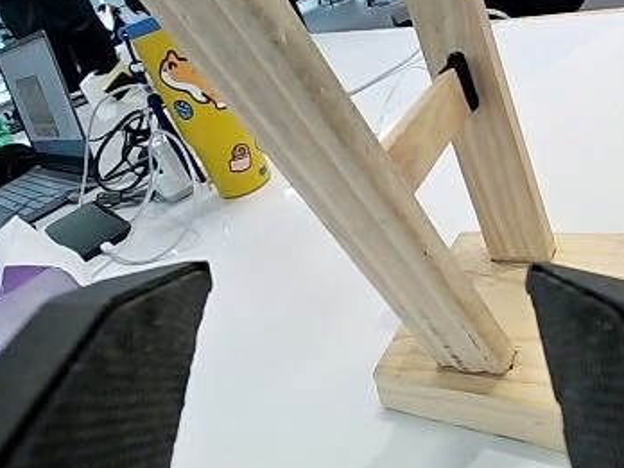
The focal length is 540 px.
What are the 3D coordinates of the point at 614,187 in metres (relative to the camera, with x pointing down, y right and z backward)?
(-0.034, 0.220, -0.378)

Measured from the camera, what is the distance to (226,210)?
0.638m

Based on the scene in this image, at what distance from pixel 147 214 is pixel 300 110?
596 millimetres

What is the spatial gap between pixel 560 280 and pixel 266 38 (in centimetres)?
11.3

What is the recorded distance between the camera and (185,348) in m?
0.092

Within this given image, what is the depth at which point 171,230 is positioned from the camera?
646 millimetres

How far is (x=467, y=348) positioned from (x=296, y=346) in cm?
15.8

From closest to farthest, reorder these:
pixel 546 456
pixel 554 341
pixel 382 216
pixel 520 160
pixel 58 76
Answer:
pixel 554 341, pixel 382 216, pixel 546 456, pixel 520 160, pixel 58 76

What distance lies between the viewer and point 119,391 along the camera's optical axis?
0.234ft

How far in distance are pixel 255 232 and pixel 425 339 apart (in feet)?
1.095

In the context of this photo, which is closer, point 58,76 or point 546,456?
point 546,456

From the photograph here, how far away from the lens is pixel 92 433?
0.066m

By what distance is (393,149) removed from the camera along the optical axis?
218mm

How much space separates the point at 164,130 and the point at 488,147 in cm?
46.6

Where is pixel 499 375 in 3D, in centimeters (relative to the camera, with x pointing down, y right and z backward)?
(6.4, 8.5, -23.9)

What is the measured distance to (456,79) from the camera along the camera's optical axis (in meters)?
0.265

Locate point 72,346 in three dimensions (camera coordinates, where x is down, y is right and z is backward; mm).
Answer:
(13, -27, -66)

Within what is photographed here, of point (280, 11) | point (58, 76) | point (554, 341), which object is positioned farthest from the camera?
point (58, 76)

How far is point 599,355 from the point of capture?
0.070 meters

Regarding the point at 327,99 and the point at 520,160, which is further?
the point at 520,160

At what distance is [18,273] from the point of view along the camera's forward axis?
0.506 meters

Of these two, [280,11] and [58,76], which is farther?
[58,76]

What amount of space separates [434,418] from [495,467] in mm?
38
